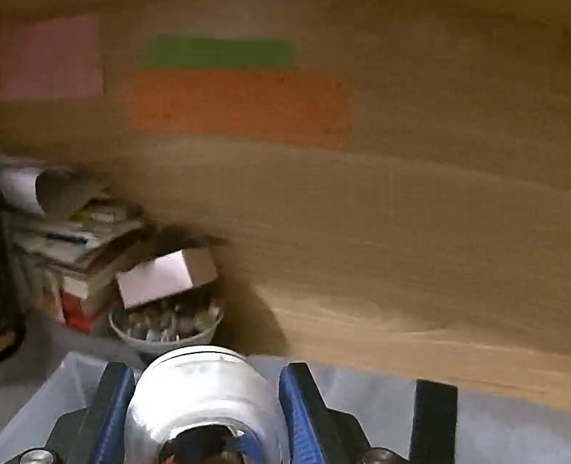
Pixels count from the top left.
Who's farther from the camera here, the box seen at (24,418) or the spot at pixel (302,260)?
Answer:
The spot at pixel (302,260).
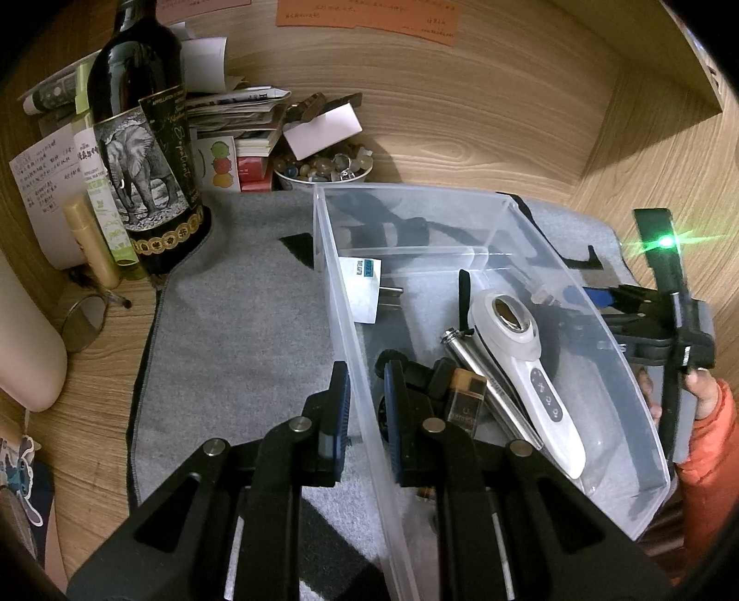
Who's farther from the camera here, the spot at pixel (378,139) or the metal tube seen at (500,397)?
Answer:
The spot at pixel (378,139).
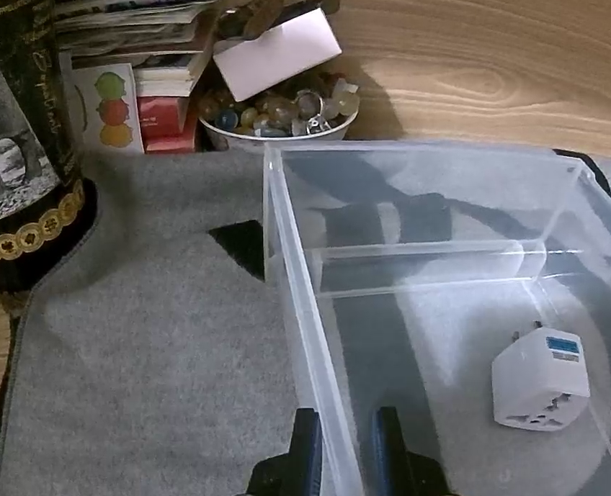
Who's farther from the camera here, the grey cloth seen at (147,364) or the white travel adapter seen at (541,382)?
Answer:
The grey cloth.
